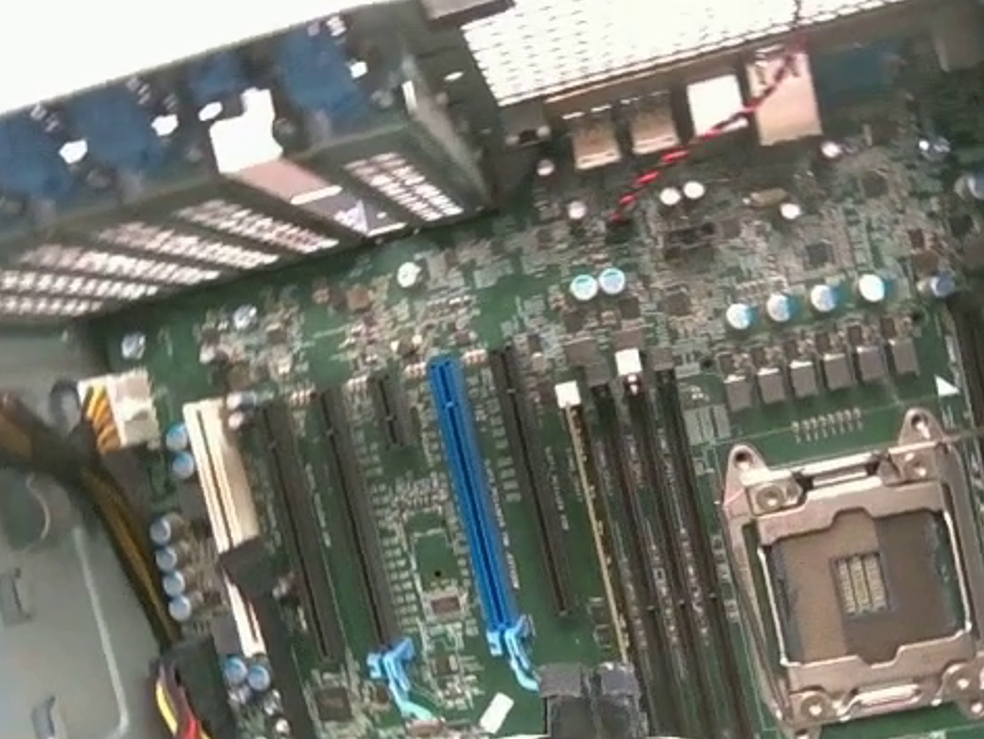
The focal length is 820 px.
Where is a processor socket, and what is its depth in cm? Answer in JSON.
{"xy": [864, 594], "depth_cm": 26.3}
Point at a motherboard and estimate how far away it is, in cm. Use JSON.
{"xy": [762, 429], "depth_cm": 26.4}
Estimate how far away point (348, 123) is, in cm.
16.1
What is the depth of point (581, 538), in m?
0.271
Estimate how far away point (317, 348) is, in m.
0.277
